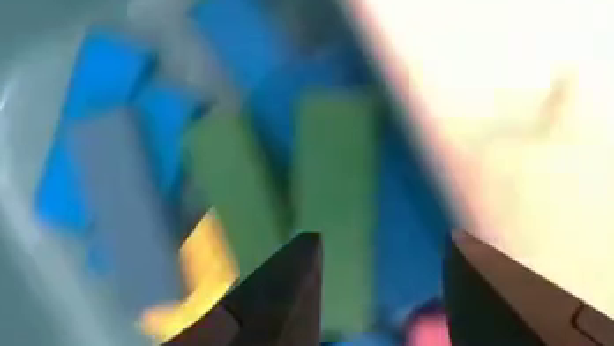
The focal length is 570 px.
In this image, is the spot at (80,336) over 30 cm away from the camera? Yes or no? no
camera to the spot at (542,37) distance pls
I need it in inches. Estimated at 8.0 in.
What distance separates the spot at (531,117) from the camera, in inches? 8.1 in or so.
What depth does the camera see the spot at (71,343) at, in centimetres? Roughly 24.6 cm.
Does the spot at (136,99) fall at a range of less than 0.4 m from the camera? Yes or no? yes
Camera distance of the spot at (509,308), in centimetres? About 7.3 cm from the camera.
